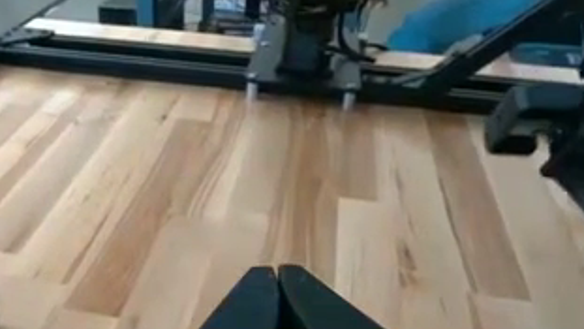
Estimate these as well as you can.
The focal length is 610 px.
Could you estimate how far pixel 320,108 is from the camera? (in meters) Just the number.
0.675
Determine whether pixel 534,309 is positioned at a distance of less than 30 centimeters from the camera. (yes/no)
no
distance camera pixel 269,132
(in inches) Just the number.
24.2
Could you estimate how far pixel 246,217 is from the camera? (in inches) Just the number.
19.0
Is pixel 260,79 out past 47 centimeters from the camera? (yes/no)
yes
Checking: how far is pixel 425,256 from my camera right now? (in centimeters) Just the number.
45.9
